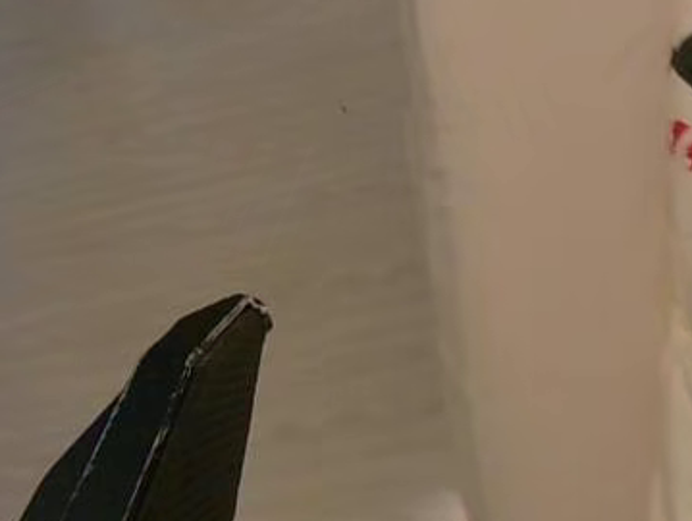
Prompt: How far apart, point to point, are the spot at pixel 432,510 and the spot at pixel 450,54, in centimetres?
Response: About 53.4cm.

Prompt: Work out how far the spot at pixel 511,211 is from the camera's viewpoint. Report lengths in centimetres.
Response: About 56.6cm.

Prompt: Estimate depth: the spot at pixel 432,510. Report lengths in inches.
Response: About 35.8in.

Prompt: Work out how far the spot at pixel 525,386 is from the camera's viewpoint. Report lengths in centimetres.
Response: About 50.0cm.

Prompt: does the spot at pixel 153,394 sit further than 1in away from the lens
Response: Yes.

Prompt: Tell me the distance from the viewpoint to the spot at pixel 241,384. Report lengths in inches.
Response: About 4.0in.

